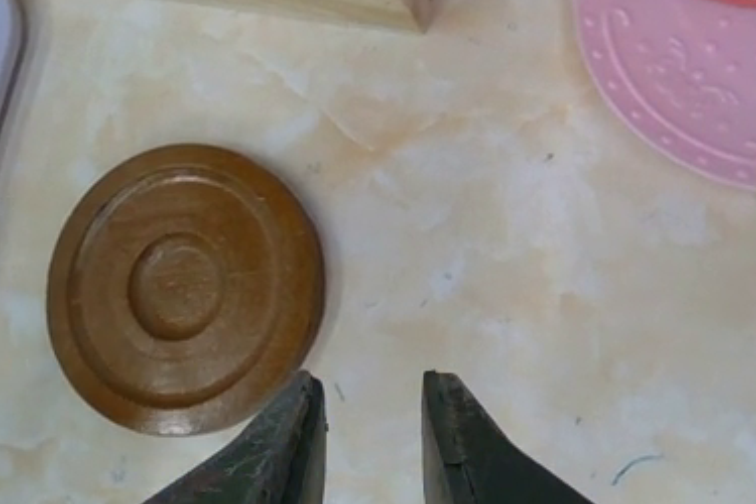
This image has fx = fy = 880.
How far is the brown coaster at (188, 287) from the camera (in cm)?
32.7
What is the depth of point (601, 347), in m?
0.291
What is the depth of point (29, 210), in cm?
35.6
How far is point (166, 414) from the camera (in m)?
0.319
